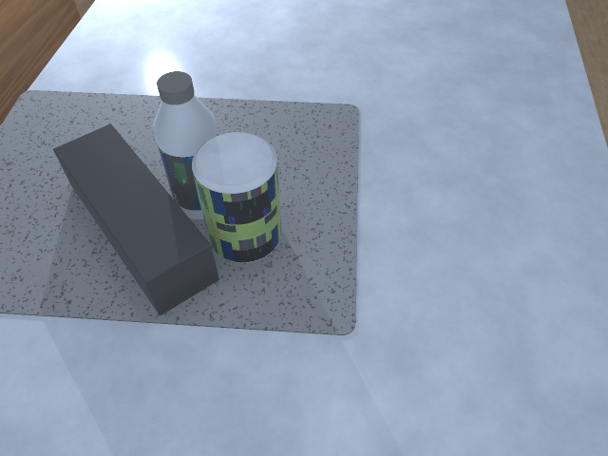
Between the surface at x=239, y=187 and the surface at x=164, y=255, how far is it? 9.0cm
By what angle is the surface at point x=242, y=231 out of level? 90 degrees
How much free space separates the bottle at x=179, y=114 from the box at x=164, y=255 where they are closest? 1.1cm
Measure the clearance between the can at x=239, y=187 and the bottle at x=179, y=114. 0.5cm
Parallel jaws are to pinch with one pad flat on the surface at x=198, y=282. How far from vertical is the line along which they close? 90 degrees
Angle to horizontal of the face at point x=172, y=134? 62 degrees
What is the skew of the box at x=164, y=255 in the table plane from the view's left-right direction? 52 degrees
